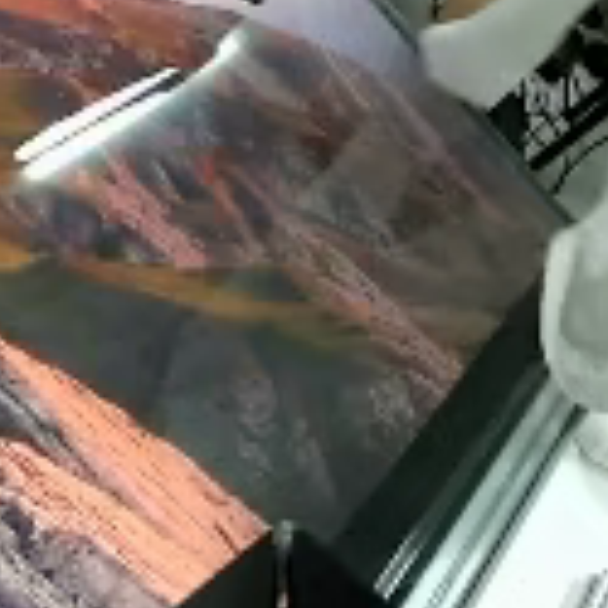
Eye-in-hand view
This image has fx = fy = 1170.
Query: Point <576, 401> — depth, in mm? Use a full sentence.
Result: Along the camera's viewing axis, point <576, 401> is 935 mm out.
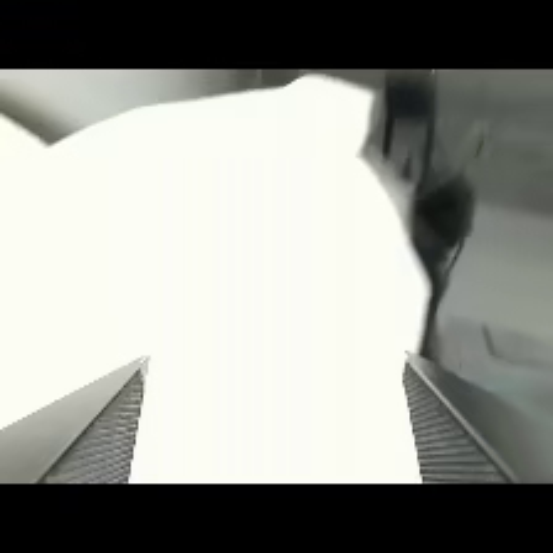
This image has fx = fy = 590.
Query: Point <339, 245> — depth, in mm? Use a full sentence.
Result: Along the camera's viewing axis, point <339, 245> is 264 mm out.
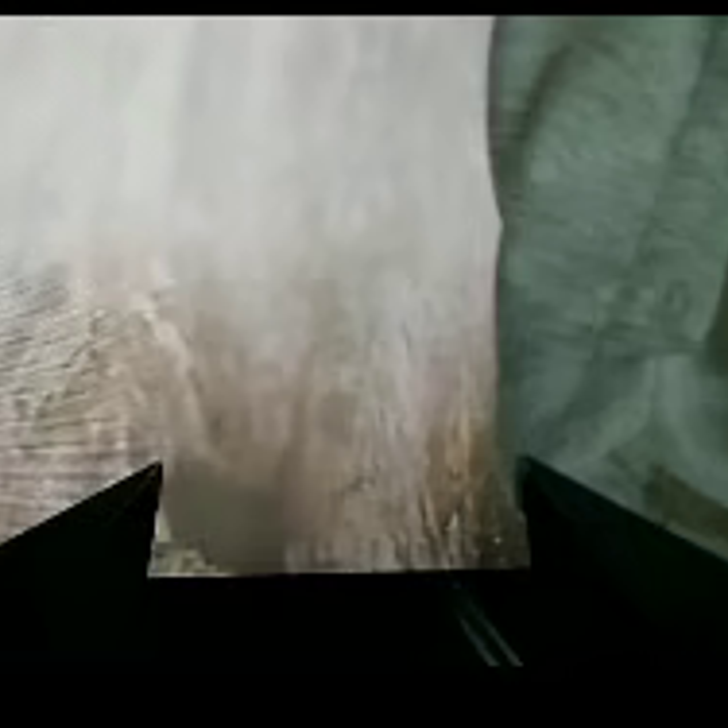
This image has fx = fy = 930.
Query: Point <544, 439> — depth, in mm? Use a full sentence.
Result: Along the camera's viewing axis, point <544, 439> is 317 mm out.
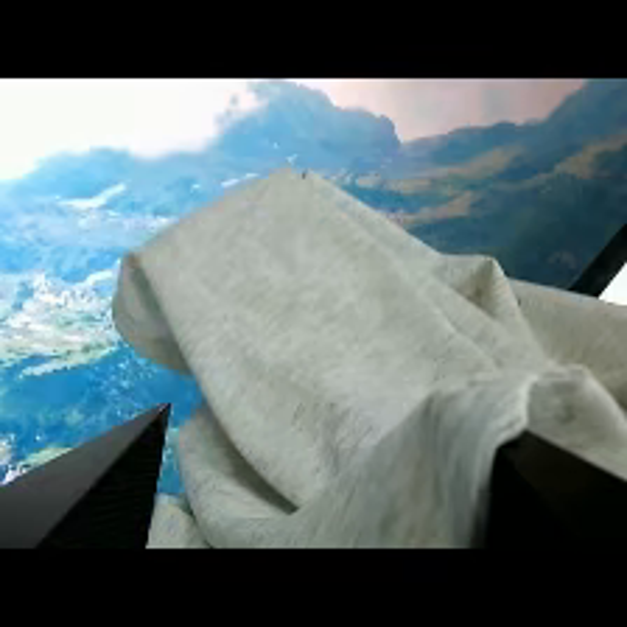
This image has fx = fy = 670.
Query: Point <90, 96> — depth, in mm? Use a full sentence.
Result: Along the camera's viewing axis, point <90, 96> is 487 mm out.
